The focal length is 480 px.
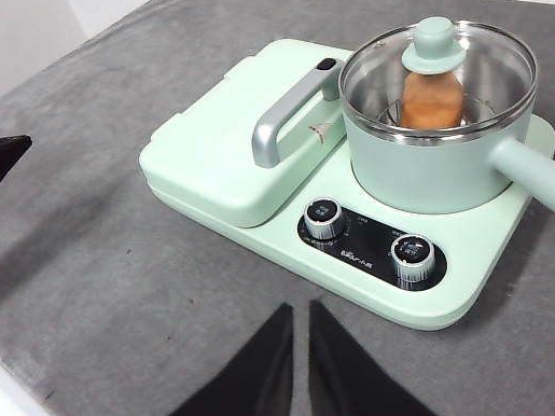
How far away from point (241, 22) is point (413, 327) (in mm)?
658

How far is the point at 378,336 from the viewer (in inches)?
16.03

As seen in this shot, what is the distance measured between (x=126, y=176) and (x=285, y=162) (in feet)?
0.885

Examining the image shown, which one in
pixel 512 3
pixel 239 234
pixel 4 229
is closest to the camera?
pixel 239 234

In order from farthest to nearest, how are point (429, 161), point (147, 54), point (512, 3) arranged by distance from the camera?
point (147, 54) → point (512, 3) → point (429, 161)

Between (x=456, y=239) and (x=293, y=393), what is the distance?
18.1 cm

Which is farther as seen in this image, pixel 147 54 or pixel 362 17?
pixel 147 54

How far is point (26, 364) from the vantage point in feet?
1.542

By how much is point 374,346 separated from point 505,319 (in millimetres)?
109

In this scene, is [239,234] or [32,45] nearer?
[239,234]

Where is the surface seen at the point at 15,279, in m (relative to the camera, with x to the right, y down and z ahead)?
(-0.286, 0.078, 0.548)

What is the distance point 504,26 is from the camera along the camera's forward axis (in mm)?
668

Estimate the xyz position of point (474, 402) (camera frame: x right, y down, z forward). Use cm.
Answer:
(14.6, 14.4, 35.7)

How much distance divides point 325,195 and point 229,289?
131 mm

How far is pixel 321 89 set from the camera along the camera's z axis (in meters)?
0.474

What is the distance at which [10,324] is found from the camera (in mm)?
507

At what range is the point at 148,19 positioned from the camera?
3.077ft

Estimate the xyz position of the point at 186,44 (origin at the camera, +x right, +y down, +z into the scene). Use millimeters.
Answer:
(-155, -280, 839)

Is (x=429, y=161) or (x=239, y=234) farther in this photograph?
(x=239, y=234)

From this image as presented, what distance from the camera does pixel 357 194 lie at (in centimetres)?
44.6

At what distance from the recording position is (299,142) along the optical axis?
0.458 metres

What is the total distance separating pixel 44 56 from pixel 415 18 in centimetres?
105.0

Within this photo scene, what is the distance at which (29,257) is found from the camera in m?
0.568
